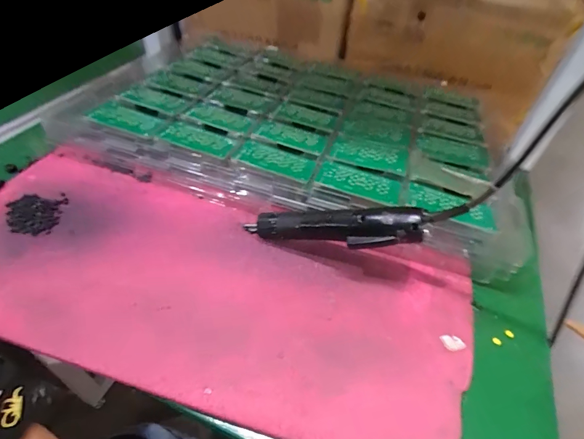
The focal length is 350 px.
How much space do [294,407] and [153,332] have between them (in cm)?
15.8

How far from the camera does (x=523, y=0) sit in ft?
3.48

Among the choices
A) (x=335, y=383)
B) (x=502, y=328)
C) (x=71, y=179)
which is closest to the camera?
(x=335, y=383)

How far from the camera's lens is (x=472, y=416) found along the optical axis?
0.32 m

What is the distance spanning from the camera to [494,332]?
0.39m

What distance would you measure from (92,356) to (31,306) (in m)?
0.10

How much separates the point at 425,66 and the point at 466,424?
1.00 metres

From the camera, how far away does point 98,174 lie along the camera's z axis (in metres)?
0.52

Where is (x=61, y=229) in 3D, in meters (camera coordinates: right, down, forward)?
(-0.295, 0.012, 0.450)

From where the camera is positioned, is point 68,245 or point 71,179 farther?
point 71,179

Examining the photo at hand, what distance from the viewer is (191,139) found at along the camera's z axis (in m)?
0.50

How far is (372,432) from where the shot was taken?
303 mm

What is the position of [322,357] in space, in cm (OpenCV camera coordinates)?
(3.1, 13.8, 35.2)

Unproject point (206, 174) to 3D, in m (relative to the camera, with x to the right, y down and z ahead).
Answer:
(-0.117, -0.062, 0.481)

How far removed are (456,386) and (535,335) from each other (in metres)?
0.13

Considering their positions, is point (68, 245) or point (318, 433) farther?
point (68, 245)

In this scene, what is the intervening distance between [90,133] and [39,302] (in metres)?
0.27

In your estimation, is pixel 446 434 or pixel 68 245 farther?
pixel 68 245

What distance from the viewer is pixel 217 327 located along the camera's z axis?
1.199 feet

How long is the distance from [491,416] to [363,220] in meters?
0.22

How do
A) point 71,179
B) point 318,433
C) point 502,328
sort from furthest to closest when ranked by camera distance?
point 71,179, point 502,328, point 318,433

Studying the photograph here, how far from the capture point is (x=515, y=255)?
41.6 centimetres

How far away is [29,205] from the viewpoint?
46.4 centimetres
